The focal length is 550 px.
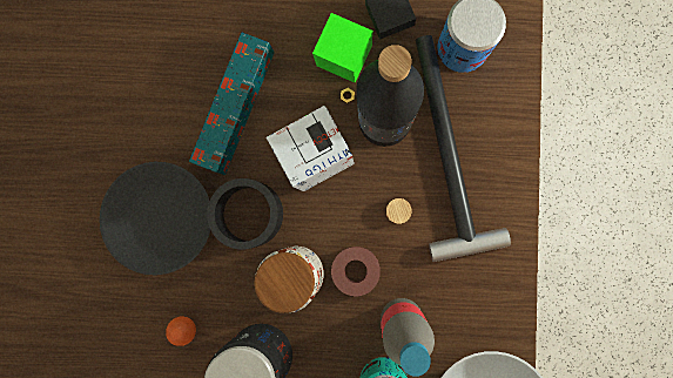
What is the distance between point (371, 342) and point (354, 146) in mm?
281

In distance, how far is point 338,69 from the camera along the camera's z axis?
771 mm

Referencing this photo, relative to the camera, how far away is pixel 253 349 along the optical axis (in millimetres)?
659

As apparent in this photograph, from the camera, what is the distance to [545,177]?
142.4 cm

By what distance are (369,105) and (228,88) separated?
10.04 inches

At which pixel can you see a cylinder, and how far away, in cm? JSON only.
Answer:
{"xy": [398, 210], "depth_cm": 77.0}

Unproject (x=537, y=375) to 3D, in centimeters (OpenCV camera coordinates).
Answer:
(26.6, 24.6, 72.4)

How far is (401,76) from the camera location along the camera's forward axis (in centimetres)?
50.0

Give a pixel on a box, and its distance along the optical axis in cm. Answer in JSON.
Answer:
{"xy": [233, 103], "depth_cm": 76.5}

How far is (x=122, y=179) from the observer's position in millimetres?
794

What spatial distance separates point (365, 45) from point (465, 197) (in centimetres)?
25.1

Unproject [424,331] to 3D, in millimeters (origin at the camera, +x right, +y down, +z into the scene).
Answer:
(100, 161, 622)

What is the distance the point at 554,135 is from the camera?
1.429 metres

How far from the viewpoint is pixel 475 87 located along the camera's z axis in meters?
0.794

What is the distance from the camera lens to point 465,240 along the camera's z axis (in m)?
0.759

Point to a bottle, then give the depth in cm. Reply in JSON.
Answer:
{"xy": [406, 336], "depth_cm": 59.9}
